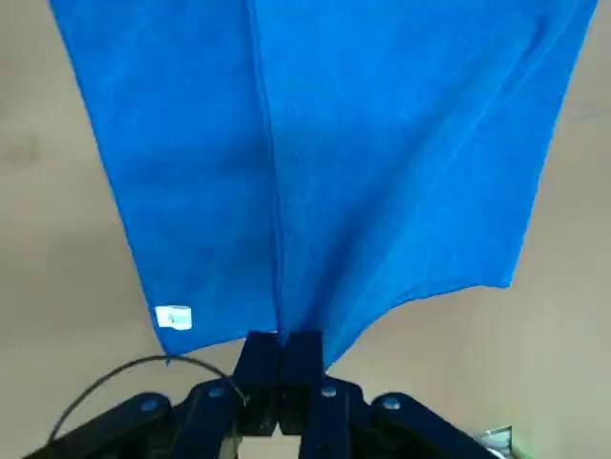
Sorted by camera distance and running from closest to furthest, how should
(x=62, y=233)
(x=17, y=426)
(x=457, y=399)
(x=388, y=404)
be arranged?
(x=388, y=404) → (x=62, y=233) → (x=17, y=426) → (x=457, y=399)

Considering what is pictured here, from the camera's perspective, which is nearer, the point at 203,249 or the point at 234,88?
the point at 234,88

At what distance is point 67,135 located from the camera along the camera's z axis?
0.28 meters

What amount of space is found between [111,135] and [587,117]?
1.397ft

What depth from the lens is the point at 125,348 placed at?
361mm

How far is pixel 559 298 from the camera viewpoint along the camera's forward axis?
42.8 centimetres

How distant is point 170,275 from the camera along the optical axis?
1.103ft

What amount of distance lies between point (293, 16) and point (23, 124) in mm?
219

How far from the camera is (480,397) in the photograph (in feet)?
1.54

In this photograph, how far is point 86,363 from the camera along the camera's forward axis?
14.21 inches

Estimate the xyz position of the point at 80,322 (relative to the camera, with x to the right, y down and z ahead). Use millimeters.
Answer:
(-214, 84, 344)

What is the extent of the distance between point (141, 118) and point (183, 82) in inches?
1.69

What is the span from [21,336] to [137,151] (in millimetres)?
212

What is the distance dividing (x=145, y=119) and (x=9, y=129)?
0.10 metres

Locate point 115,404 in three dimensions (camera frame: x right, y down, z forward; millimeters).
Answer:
(-203, 178, 383)

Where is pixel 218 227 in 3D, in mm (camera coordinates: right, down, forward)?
(-80, -6, 326)

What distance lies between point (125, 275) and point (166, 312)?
0.164ft

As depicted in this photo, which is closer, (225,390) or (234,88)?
(225,390)

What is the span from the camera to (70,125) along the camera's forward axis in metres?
0.28

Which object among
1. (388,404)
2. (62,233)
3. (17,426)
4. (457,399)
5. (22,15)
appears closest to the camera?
(388,404)

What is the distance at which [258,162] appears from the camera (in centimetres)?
31.0

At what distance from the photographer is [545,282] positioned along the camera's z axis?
41.6cm

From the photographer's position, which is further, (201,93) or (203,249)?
(203,249)
